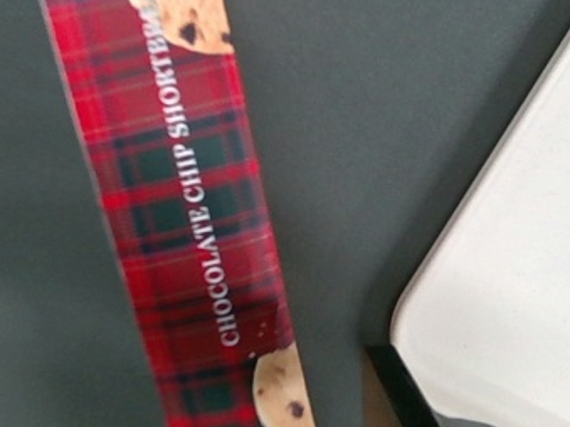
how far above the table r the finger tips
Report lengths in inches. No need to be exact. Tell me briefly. The drop is 3 inches.
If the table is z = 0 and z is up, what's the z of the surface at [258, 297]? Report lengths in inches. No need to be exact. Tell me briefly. It's 3 inches up.
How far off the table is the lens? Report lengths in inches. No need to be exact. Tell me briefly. The camera is at 9 inches.
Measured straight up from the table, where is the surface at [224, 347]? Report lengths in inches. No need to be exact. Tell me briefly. Its height is 3 inches.
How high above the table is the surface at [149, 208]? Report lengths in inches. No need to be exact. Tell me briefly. It's 3 inches up.
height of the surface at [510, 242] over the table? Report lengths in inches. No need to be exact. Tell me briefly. Its height is 0 inches.
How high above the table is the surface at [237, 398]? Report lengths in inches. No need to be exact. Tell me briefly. It's 3 inches up.
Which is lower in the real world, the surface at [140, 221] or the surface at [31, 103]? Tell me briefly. It's the surface at [31, 103].
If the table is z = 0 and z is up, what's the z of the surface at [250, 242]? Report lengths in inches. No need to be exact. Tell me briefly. It's 3 inches up.
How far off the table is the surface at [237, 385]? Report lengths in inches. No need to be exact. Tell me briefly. Its height is 3 inches.
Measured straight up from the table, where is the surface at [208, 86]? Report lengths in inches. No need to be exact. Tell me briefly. It's 3 inches up.
